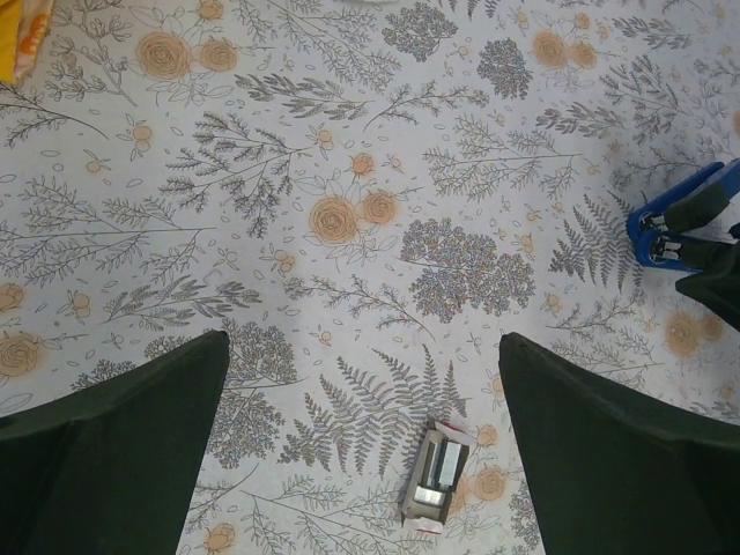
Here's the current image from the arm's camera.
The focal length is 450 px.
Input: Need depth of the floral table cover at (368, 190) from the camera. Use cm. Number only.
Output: 38
